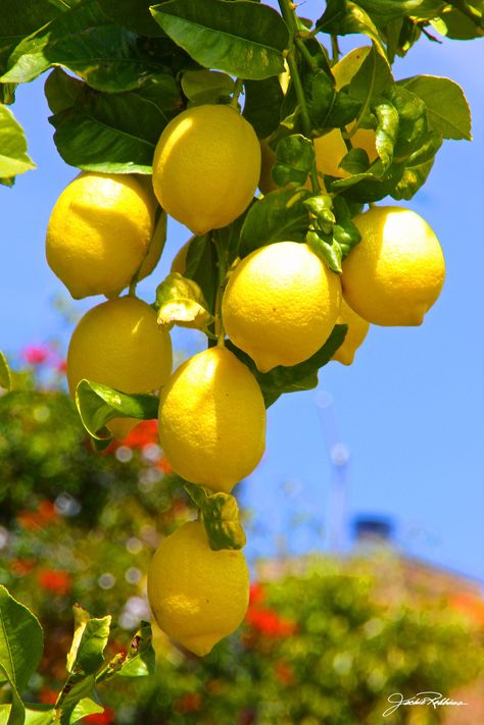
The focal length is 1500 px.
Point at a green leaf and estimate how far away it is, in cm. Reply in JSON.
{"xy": [294, 372], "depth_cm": 95.8}
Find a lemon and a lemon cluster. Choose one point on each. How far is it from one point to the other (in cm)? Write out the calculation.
Lemon: pixel (212, 420), depth ≈ 89.6 cm
Lemon cluster: pixel (250, 317), depth ≈ 88.1 cm
Difference in the image plane ≈ 6.5 cm
Depth difference = 89.6 - 88.1 = 1.5 cm
Straight-line distance = √(difference in the image plane² + depth difference²) = √(6.5² + 1.5²) = 6.7 cm
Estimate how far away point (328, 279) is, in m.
0.890
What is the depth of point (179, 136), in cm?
91.8
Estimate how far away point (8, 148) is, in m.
0.812
